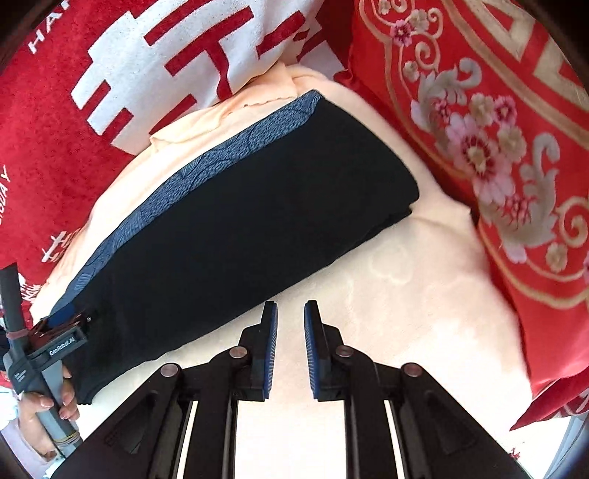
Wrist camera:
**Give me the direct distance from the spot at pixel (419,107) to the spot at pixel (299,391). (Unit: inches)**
8.3 in.

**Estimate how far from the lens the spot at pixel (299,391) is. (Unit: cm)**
14.0 cm.

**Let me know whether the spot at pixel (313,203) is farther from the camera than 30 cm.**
No.

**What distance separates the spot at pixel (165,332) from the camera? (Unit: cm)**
13.9 cm.

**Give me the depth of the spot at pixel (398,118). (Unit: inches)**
5.5 in.

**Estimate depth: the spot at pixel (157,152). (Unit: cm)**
24.4 cm.

